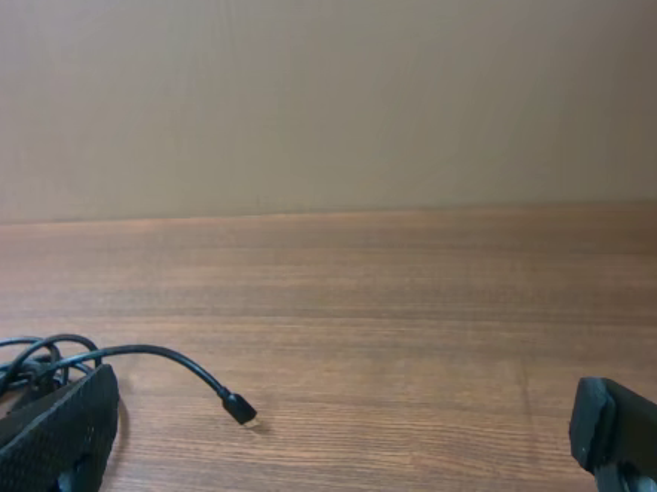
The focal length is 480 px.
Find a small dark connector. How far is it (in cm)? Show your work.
Pixel: (235, 405)
Opposite edges: (225, 395), (255, 424)
Size in the image = √((255 − 225)² + (424 − 395)²) = 42 px
Real size ≈ 2.8 cm
Distance from the camera = focal length × real size ÷ size in the image = 480 × 2.8 ÷ 42 = 32.0 cm
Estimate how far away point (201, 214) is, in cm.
68.1
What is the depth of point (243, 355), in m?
0.398
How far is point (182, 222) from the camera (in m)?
0.666
